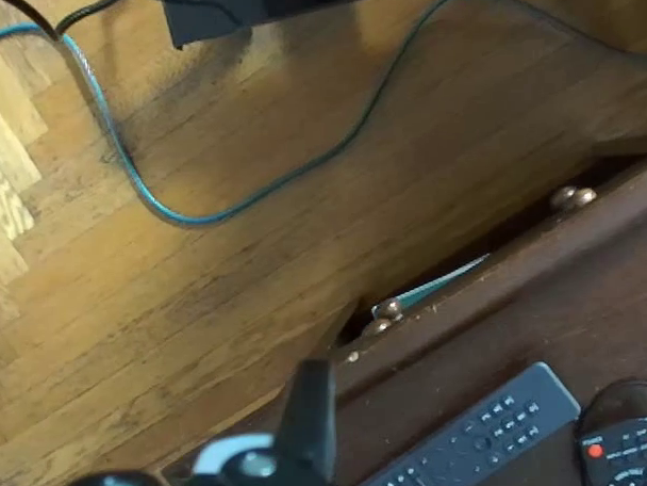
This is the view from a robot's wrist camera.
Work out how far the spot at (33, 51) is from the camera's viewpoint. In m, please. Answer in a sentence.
The distance between the lens and the spot at (33, 51) is 1.302 meters.

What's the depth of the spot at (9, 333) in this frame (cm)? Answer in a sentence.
The distance from the camera to the spot at (9, 333) is 136.5 centimeters.

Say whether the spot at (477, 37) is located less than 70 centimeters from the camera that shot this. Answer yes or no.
no

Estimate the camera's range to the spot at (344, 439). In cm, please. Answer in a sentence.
The spot at (344, 439) lies at roughly 55.1 centimeters from the camera.

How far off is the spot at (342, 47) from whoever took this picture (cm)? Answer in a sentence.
The spot at (342, 47) is at a depth of 122.5 centimeters.

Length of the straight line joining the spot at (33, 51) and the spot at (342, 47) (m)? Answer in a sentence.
The Euclidean distance from the spot at (33, 51) to the spot at (342, 47) measures 0.489 meters.

